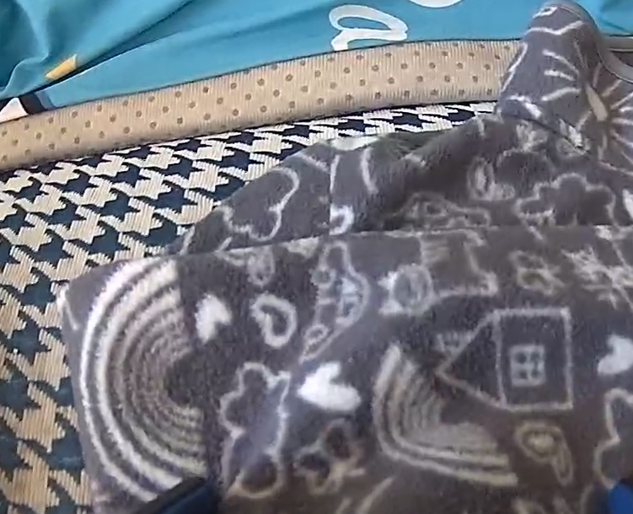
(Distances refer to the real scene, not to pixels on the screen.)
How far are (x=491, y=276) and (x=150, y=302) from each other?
9.2 centimetres

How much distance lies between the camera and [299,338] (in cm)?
16.0

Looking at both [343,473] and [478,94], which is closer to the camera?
[343,473]

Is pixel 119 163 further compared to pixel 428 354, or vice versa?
pixel 119 163

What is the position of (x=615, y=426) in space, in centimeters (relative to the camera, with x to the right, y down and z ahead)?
(7.5, 4.2, 14.1)

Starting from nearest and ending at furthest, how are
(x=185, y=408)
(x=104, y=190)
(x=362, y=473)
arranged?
(x=362, y=473)
(x=185, y=408)
(x=104, y=190)

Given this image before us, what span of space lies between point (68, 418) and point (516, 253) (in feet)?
0.468

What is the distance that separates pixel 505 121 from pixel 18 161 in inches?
8.77

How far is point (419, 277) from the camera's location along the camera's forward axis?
15.6 cm

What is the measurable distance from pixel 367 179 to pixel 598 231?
2.85 inches

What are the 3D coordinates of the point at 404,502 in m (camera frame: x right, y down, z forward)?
(0.018, 0.052, 0.126)

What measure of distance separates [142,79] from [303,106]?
0.079m

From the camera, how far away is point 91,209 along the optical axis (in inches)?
9.89

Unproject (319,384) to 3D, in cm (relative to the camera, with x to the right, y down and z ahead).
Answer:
(0.1, 3.0, 14.7)

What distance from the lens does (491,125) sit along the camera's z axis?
0.204 m

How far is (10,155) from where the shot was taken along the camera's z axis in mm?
280

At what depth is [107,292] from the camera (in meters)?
0.173

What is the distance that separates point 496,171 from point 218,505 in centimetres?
13.7

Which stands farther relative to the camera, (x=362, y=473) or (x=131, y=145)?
(x=131, y=145)

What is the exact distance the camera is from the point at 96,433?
0.154m

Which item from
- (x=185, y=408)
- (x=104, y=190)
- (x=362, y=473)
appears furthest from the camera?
(x=104, y=190)

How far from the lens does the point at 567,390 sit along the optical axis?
143mm

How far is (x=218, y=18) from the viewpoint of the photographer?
290 millimetres
